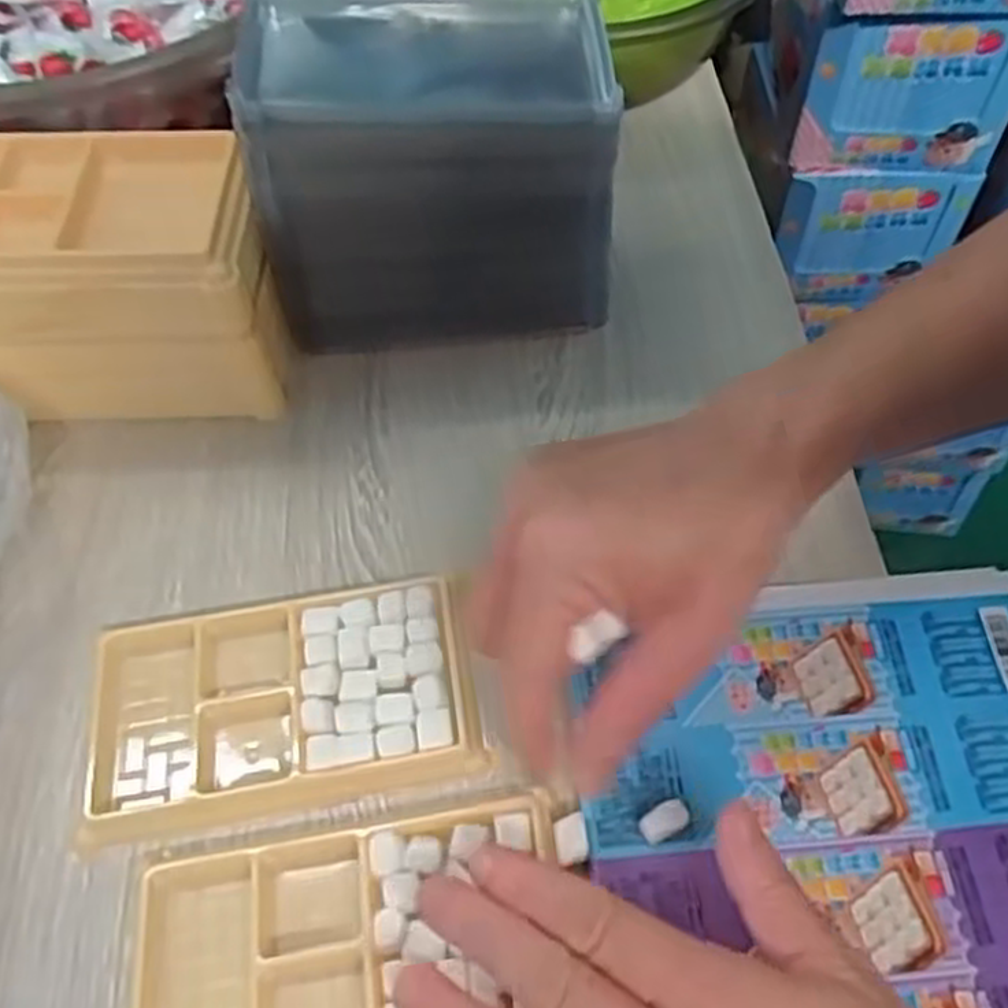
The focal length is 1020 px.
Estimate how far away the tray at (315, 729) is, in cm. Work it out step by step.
Edge pixels: (88, 747), (471, 676)
Real span: about 13.9 cm
Span in pixels = sqrt((471 - 88)^2 + (747 - 676)^2) = 390 px
Depth = focal length * real span / span in pixels = 1020 * 13.9 / 390 = 36.4 cm
